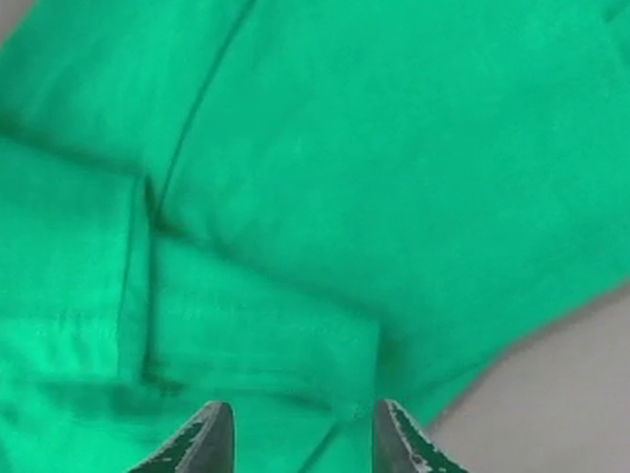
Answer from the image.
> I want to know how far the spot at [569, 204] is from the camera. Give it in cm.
Roughly 22.8 cm.
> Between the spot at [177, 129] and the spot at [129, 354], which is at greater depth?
The spot at [177, 129].
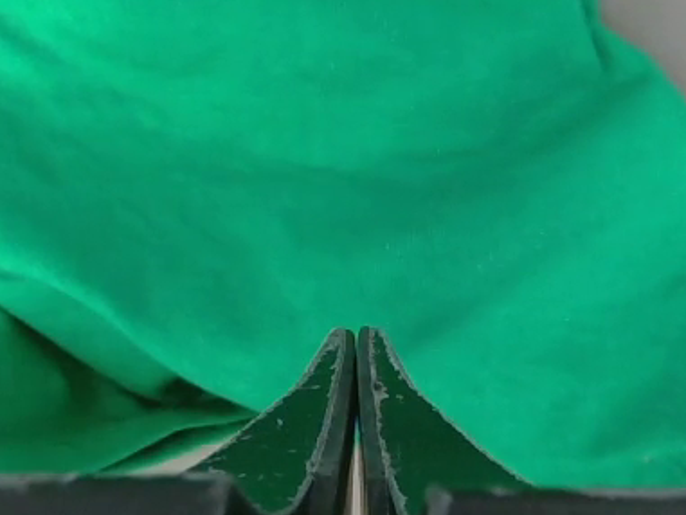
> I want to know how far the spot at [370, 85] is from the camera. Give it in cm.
Roughly 20.6 cm.
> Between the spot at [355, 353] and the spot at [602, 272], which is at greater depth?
The spot at [602, 272].
